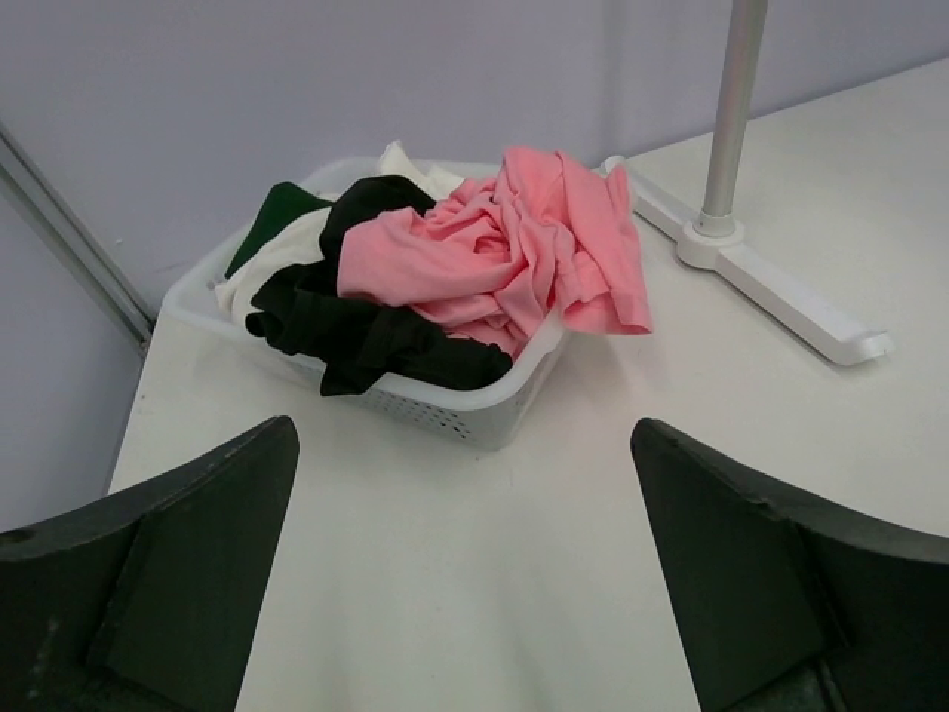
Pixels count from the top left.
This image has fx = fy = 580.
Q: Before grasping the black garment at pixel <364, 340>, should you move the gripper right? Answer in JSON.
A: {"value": false}
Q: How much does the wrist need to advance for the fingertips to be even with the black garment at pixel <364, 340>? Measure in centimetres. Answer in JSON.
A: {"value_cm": 15.0}
